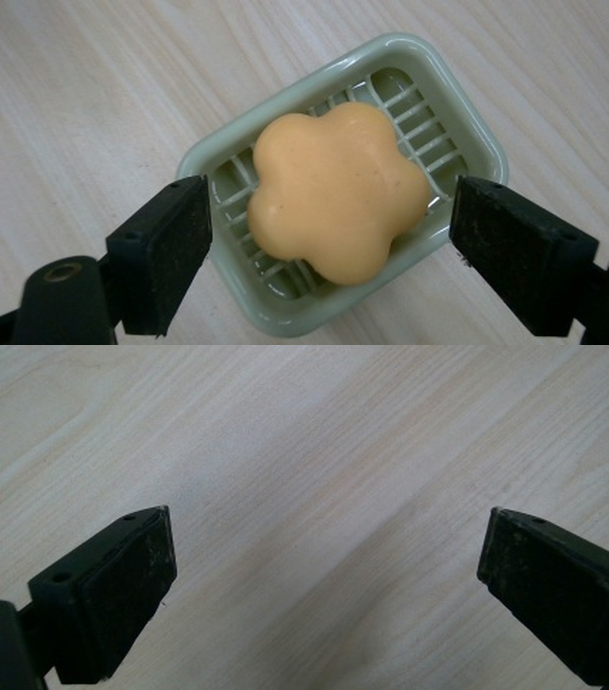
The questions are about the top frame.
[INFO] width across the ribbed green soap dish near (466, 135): 9cm
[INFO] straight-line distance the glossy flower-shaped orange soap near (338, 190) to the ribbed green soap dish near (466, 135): 7cm
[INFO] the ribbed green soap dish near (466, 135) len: 12cm
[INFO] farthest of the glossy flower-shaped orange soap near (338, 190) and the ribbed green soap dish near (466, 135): The ribbed green soap dish
